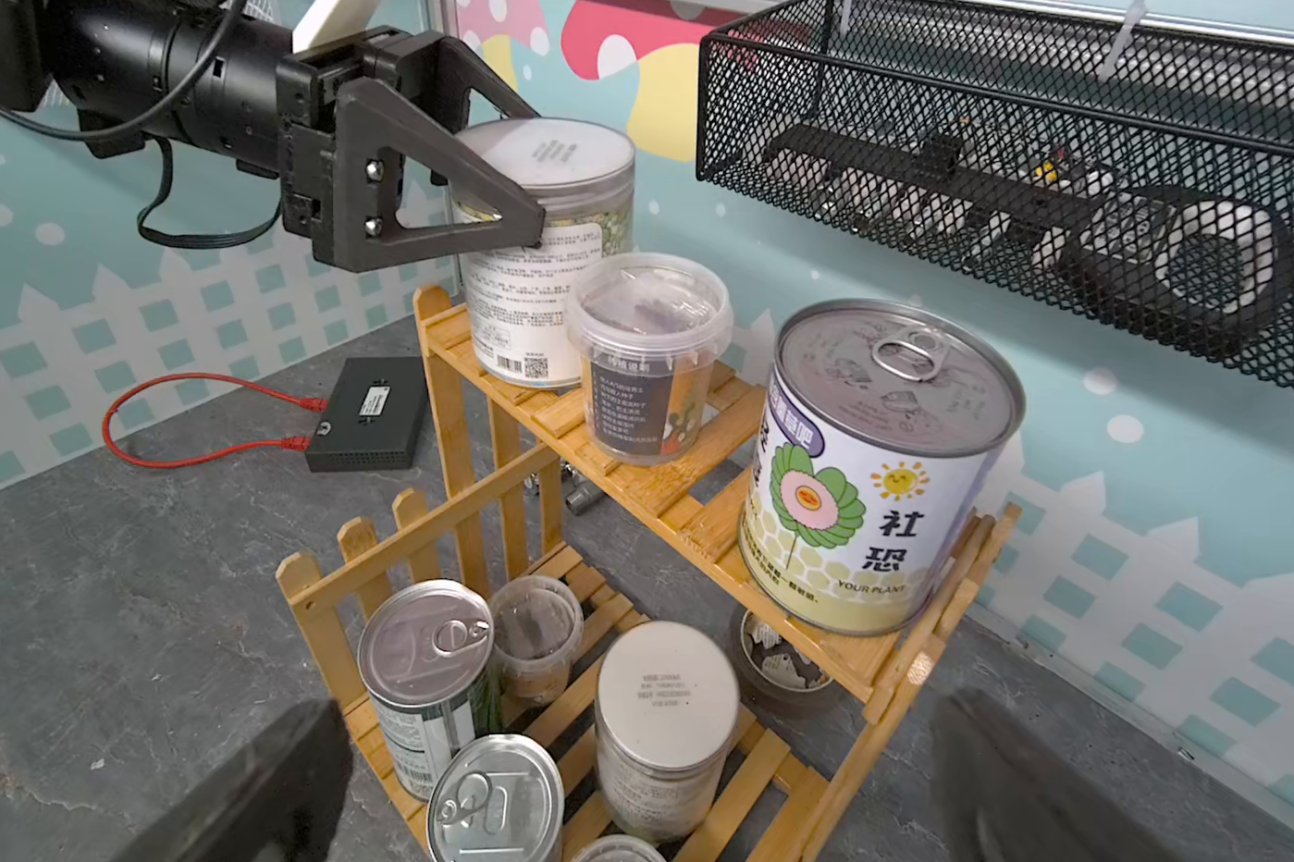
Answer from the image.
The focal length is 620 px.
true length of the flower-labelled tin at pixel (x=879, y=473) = 11 cm
